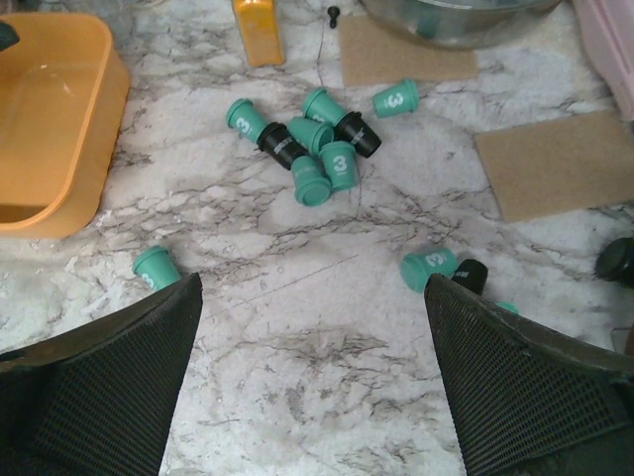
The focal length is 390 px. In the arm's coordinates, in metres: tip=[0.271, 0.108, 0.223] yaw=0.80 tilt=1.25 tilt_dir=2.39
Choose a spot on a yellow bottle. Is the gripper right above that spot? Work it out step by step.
Yellow bottle: at (256, 19)
Where the gripper would land: (330, 348)
Offset right in the image: about -0.066 m
Offset up in the image: about 0.311 m
Image right, in the arm's axes = (cos(yaw), sin(yaw)) = (cos(0.80), sin(0.80)) = (0.697, 0.717)
Image up, in the arm's axes = (-sin(yaw), cos(yaw)) = (-0.717, 0.697)
Move = offset right * image right + offset up * image up = -0.066 * (0.697, 0.717) + 0.311 * (-0.717, 0.697) = (-0.269, 0.169) m
New position = tip + move = (0.271, 0.108) + (-0.269, 0.169) = (0.002, 0.277) m
Distance to move = sqrt((-0.269)^2 + 0.169^2) = 0.318 m
Lined up (within 0.02 m)? 0.318 >= 0.02, so no
